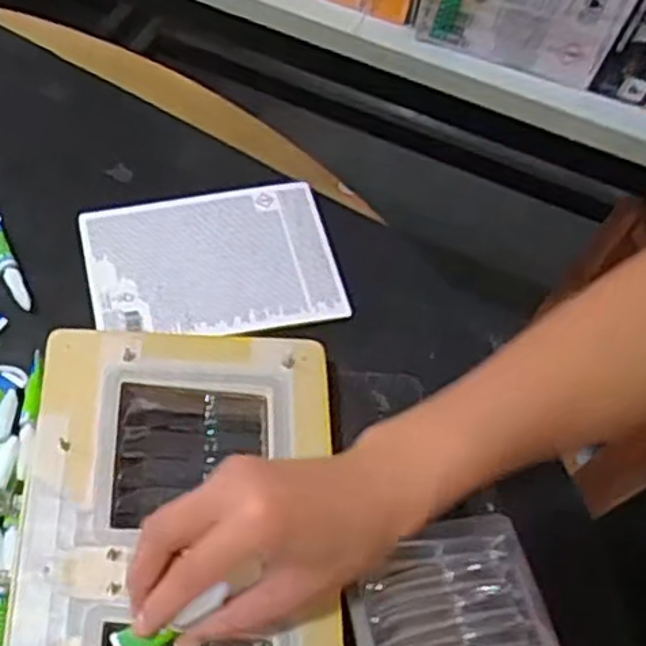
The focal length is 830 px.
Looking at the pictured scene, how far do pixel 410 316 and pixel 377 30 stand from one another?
0.27 metres

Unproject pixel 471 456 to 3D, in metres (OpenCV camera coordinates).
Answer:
(0.066, 0.063, 0.404)

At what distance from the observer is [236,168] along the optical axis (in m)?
0.62

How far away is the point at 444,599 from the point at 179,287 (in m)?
0.25

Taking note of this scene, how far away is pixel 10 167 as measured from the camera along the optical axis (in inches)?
23.09

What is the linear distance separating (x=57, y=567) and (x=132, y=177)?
29.9 centimetres

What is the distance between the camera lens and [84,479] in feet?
1.45

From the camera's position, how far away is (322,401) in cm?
50.3

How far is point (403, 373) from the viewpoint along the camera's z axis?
0.56 m

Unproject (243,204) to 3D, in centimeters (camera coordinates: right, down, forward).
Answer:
(-5.9, -8.5, 59.8)

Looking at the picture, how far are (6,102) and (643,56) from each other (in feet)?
1.56

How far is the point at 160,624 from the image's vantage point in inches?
14.38

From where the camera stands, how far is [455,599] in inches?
18.76

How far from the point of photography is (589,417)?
42.2 cm

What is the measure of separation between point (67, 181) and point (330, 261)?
0.20 meters

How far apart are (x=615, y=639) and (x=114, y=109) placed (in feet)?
1.71

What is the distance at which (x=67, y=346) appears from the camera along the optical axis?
1.571 feet

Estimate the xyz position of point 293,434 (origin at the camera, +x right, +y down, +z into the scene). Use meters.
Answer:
(-0.019, 0.066, 0.492)
